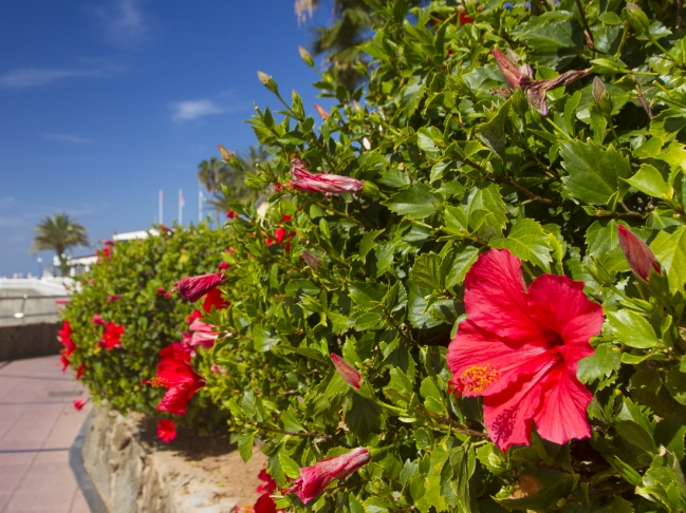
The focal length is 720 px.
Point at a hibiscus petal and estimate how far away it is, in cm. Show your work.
Pixel: (492, 360)
Endpoints: (446, 360), (556, 357)
Span in the image = √((556 - 446)² + (360 - 357)²) = 110 px
Real span ≈ 7.4 cm
Distance = focal length · real span / span in the image = 720 · 7.4 / 110 = 48.4 cm
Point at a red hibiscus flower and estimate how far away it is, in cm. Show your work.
Pixel: (523, 350)
Endpoints: (504, 249), (547, 439)
Span in the image = √((547 - 504)² + (439 - 249)²) = 195 px
Real span ≈ 12.7 cm
Distance = focal length · real span / span in the image = 720 · 12.7 / 195 = 46.9 cm
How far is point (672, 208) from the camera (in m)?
0.463
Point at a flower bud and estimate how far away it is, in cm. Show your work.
Pixel: (637, 253)
Endpoints: (618, 225), (648, 279)
Span in the image = √((648 - 618)² + (279 - 225)²) = 62 px
Real span ≈ 3.5 cm
Distance = focal length · real span / span in the image = 720 · 3.5 / 62 = 40.6 cm
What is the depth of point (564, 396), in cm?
45.0
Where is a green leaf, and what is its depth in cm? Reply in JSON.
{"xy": [680, 252], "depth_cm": 41.2}
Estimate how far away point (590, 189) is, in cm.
49.9
